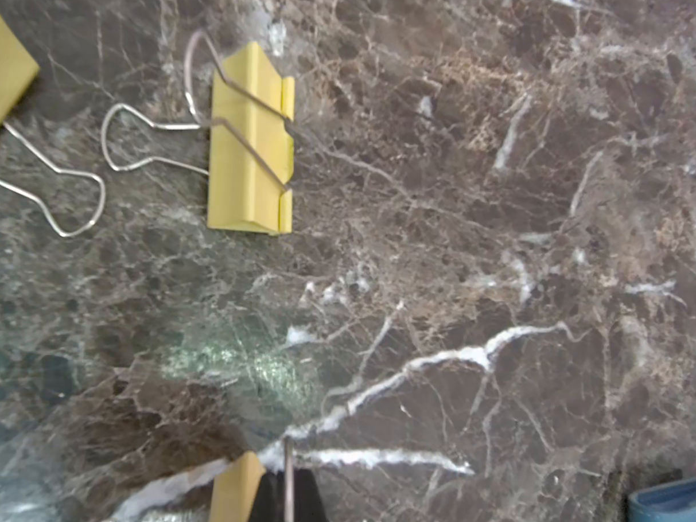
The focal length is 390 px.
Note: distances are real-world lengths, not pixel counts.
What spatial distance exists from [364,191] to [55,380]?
12.2 centimetres

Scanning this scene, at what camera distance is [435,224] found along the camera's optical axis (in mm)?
173

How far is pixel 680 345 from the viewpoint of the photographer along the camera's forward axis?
0.264 m

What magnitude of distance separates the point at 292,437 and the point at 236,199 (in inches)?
3.17

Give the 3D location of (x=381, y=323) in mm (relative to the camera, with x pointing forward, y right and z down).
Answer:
(157, 12, 23)

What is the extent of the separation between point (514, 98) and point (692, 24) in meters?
0.171

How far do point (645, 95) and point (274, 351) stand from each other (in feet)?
0.843

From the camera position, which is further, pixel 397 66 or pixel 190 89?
pixel 397 66

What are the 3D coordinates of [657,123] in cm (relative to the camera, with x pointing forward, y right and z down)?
(26.2, 17.4, -7.4)

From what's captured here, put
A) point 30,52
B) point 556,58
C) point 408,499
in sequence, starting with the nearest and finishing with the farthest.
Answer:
point 30,52 < point 408,499 < point 556,58

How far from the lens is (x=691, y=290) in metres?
0.273

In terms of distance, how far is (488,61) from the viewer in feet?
0.638

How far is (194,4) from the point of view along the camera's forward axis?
0.125 m

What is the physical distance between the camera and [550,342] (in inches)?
8.15

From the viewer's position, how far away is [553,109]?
21.6 centimetres

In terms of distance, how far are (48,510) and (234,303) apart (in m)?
0.078

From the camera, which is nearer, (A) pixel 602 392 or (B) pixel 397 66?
(B) pixel 397 66

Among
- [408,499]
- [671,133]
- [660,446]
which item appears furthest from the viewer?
[671,133]

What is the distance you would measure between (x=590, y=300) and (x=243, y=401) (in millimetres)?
187

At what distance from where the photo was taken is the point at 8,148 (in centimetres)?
9.5

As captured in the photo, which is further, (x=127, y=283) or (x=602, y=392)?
(x=602, y=392)

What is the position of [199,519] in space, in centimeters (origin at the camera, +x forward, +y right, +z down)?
(11.6, -4.9, 7.9)

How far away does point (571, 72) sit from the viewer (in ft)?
0.735
